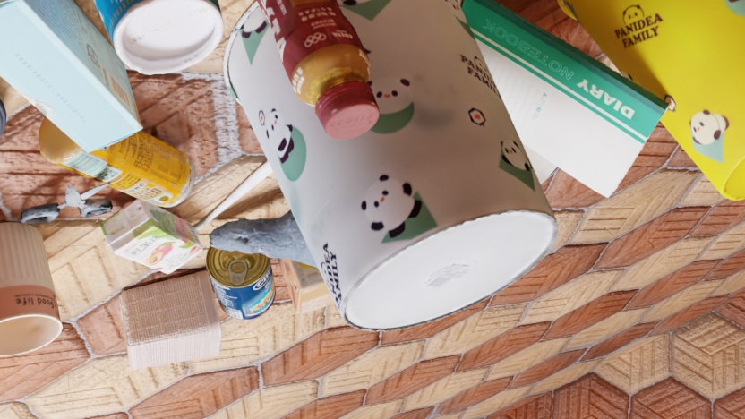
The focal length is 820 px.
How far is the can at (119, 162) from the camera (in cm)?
73.1
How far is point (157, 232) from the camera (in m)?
0.84
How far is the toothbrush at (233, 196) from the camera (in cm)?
90.5
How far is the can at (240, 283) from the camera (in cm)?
100.2
